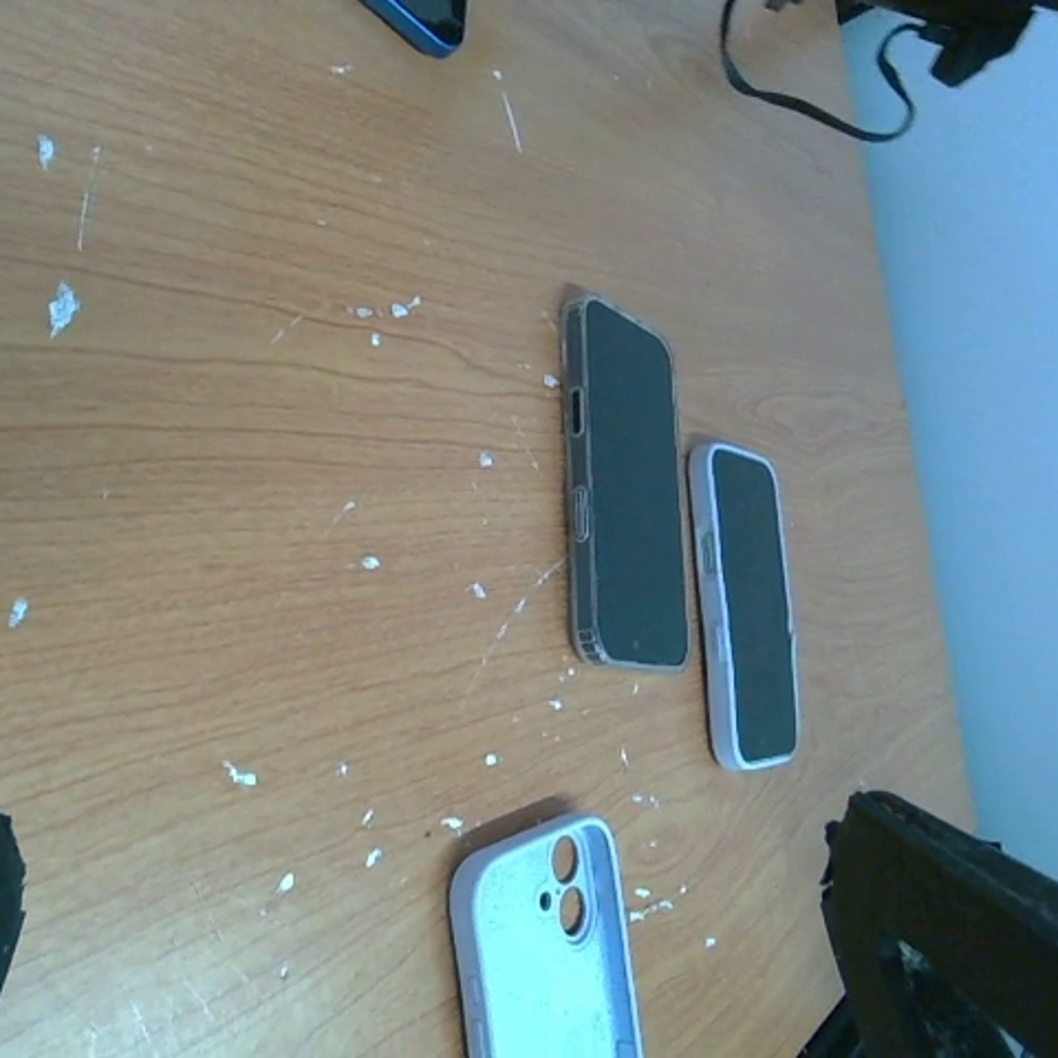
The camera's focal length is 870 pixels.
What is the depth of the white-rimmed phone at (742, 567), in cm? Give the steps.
Actual size ≈ 15.2 cm
Opposite edges: (732, 446), (760, 769)
Size in the image = √((760 − 732)² + (769 − 446)²) = 324 px
Depth = focal length × actual size / size in the image = 870 × 15.2 / 324 = 40.8 cm
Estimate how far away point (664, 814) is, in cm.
35.4
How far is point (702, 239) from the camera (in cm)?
45.5
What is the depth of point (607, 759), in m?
0.330
